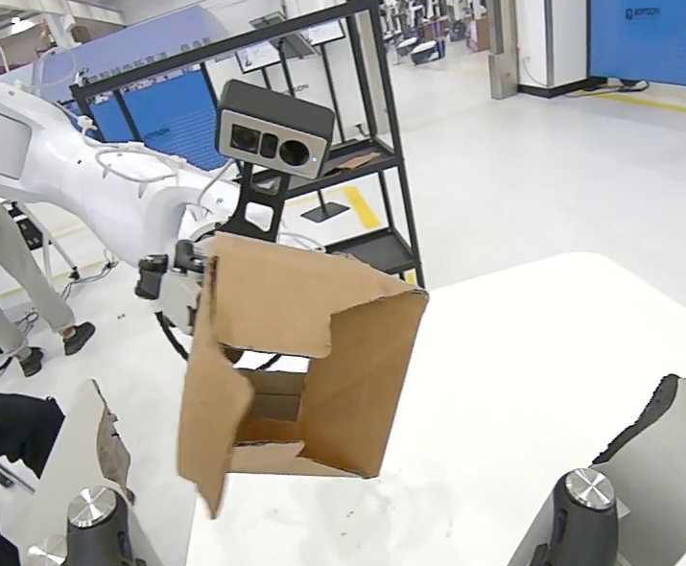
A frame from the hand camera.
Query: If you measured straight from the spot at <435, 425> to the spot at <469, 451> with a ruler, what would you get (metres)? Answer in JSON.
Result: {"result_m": 0.05}
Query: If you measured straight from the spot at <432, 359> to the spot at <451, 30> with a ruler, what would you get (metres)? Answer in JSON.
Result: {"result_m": 5.85}
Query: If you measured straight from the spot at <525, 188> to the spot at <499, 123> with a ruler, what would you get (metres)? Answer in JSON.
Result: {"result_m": 1.61}
